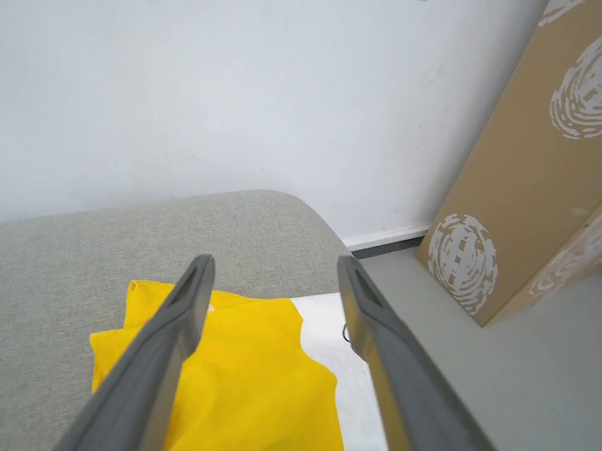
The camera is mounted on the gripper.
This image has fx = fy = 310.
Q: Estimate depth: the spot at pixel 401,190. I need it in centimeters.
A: 74.3 centimeters.
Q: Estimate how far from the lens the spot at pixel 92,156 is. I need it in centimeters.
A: Looks like 42.0 centimeters.
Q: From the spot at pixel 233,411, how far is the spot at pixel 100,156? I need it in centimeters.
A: About 41.9 centimeters.
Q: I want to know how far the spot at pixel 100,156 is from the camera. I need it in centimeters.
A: It's about 42.5 centimeters away.
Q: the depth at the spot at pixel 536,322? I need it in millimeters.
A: Roughly 730 millimeters from the viewpoint.
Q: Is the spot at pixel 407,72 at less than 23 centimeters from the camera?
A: no
